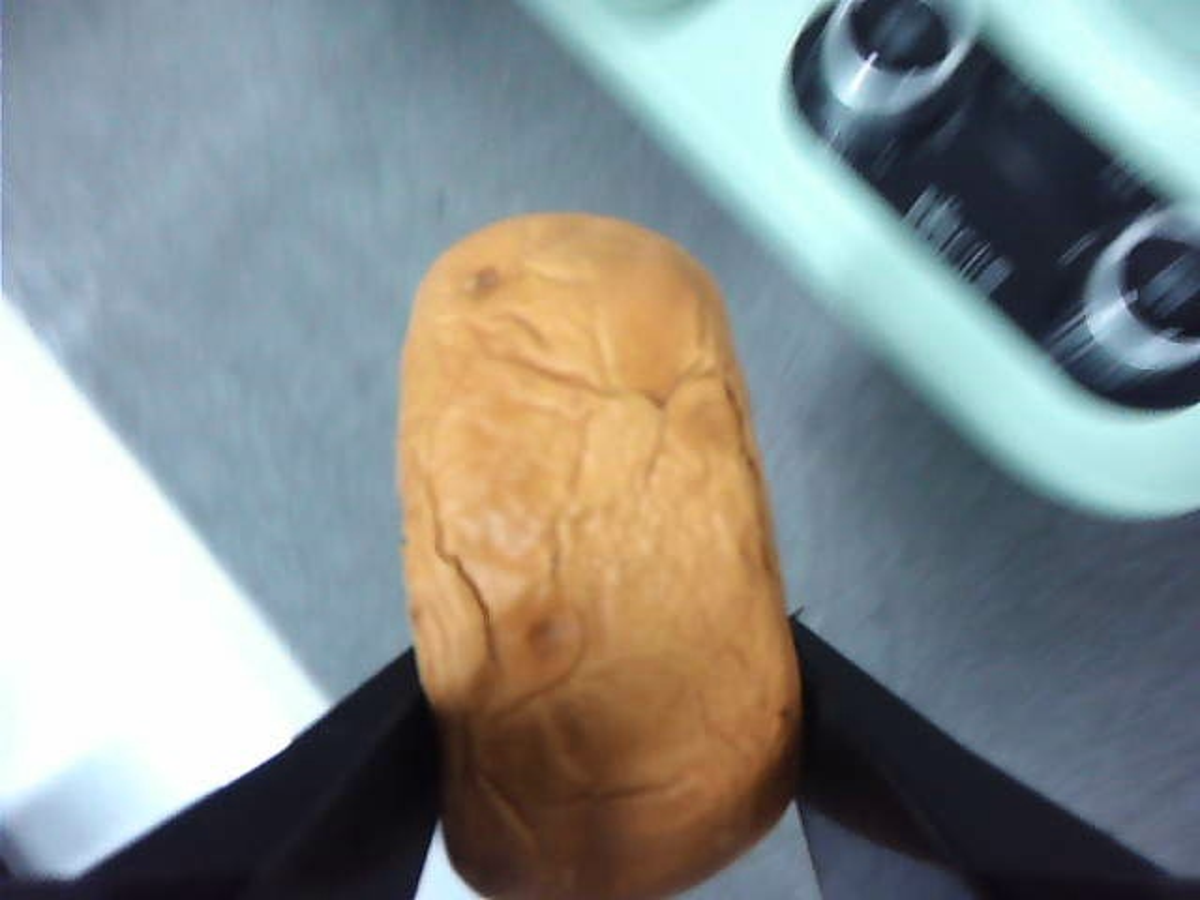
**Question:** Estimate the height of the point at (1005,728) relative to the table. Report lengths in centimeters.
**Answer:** Its height is 0.0 centimetres.

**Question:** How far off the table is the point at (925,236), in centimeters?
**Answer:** Its height is 5.9 centimetres.

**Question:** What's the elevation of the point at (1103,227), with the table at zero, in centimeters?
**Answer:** Its height is 6.1 centimetres.

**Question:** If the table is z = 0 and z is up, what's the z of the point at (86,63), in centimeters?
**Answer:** It's 0.0 centimetres up.

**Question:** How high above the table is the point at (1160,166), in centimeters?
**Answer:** Its height is 5.8 centimetres.

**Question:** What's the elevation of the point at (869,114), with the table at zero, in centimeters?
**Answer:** It's 7.2 centimetres up.

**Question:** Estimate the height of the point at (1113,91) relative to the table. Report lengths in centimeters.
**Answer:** Its height is 5.9 centimetres.

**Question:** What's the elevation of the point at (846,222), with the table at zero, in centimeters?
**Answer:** Its height is 5.8 centimetres.

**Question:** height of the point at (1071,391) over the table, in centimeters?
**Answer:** Its height is 5.8 centimetres.

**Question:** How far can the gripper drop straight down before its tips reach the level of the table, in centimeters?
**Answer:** The tips are 15.2 centimetres up.

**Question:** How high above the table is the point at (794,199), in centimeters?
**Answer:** Its height is 5.8 centimetres.

